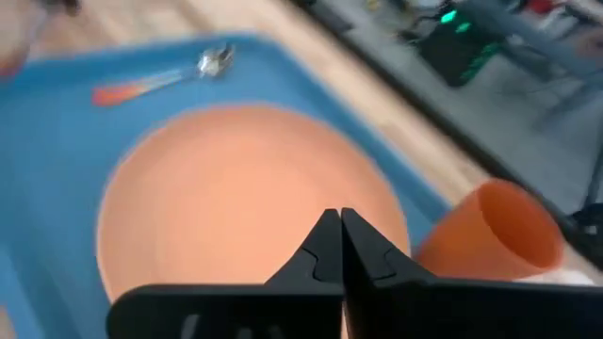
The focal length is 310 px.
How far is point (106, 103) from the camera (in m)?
0.274
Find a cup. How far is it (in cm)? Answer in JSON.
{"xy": [474, 252], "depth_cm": 23.0}
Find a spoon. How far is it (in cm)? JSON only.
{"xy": [109, 95], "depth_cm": 28.0}
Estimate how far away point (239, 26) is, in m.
0.399
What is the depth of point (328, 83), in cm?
38.5
